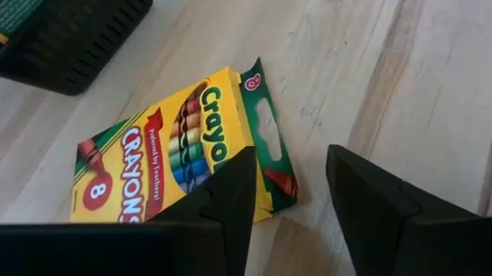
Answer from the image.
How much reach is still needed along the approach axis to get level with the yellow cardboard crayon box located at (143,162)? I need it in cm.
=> 2.2
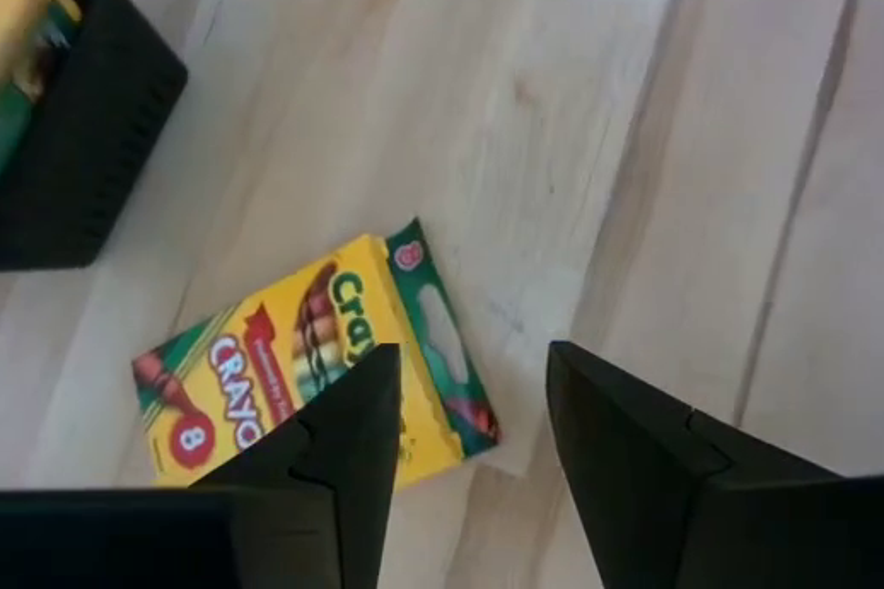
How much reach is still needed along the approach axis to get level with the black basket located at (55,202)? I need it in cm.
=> 8.7
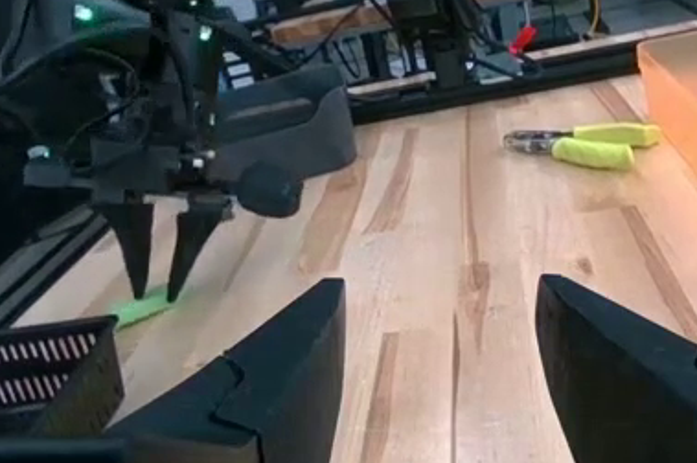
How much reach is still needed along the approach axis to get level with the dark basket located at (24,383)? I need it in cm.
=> 21.2
